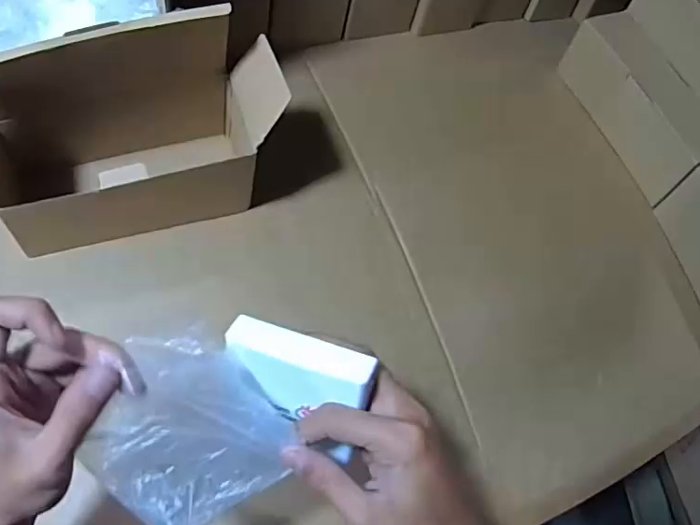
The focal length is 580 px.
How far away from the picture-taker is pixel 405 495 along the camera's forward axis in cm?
29.9

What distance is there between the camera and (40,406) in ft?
0.891

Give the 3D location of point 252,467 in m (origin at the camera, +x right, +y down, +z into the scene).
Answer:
(-0.051, 0.116, 0.311)

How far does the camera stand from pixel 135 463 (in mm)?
274

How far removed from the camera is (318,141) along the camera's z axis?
587 mm

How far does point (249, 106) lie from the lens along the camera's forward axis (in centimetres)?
45.7

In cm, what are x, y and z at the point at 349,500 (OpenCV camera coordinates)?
(0.5, 12.9, 30.1)

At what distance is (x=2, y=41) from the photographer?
43.5cm

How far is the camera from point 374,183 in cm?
57.8

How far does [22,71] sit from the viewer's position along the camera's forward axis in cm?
38.0

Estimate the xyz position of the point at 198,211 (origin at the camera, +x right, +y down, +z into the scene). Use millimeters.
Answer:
(-133, -45, 493)

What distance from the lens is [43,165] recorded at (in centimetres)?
49.2
